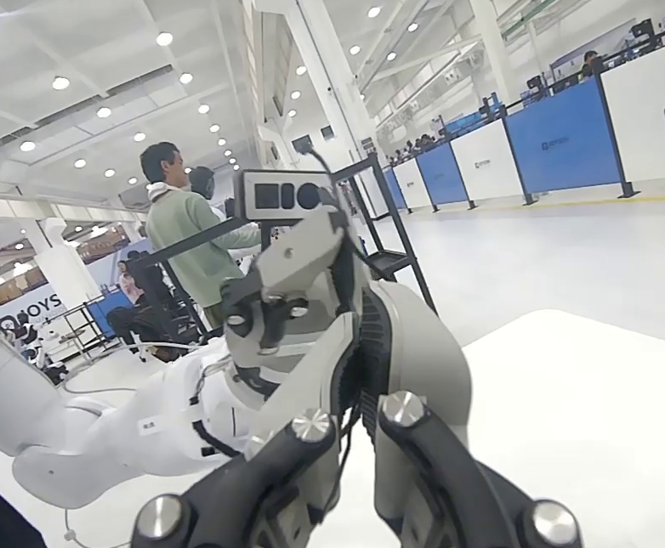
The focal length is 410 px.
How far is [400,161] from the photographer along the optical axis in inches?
242.95

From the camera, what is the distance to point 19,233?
583.7cm

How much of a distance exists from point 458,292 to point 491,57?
9.232 ft

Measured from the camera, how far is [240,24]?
210.78 inches

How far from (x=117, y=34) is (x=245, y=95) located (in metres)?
2.376

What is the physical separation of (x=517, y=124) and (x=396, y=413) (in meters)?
4.643

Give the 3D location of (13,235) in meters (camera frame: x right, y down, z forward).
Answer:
(-4.590, -0.573, 5.786)

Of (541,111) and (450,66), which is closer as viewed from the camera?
(541,111)

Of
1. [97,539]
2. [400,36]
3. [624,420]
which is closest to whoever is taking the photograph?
[624,420]

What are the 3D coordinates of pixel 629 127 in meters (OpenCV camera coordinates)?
(2.345, -1.165, 3.158)

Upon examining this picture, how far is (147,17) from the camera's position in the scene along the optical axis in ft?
14.706

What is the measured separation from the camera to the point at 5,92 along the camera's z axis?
14.361 feet

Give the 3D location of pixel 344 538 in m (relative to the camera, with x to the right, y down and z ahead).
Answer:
(0.017, 0.311, 0.447)

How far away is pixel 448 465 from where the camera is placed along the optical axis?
74 mm

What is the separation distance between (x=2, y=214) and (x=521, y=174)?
667.1 cm

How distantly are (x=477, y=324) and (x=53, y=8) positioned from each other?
15.144 ft

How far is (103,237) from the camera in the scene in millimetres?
6178

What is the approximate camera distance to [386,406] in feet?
0.291

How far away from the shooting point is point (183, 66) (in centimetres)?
568.8

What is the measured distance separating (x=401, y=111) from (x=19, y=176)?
565.1cm

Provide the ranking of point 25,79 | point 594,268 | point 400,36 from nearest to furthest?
point 594,268 < point 25,79 < point 400,36

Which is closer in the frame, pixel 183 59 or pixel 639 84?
pixel 639 84

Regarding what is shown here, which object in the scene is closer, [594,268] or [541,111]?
[594,268]
